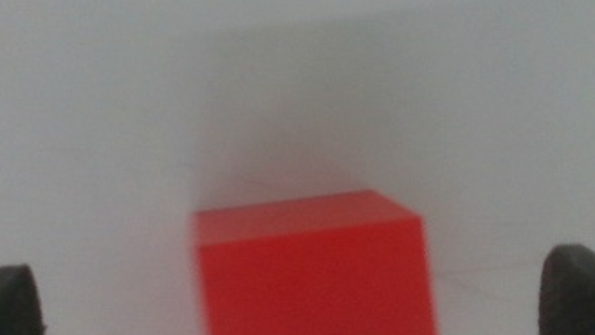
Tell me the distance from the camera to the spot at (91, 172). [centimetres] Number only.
20.3
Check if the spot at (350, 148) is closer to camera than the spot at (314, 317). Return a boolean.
False
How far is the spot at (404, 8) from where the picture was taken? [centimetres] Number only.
20.8
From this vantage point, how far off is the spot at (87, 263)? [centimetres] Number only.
20.5
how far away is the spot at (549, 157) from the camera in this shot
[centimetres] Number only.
21.8
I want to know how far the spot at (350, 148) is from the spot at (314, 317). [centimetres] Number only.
6.1
